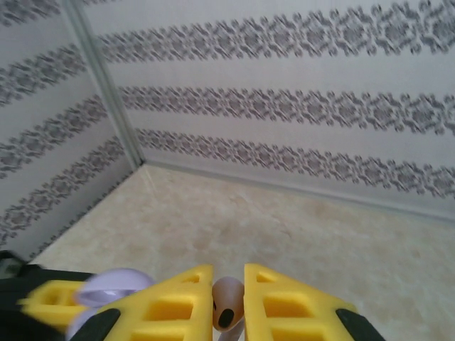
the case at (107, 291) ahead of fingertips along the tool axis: 1.6 inches
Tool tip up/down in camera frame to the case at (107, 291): down
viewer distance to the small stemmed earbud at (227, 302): 3.2 inches
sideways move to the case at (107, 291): left 2.6 inches
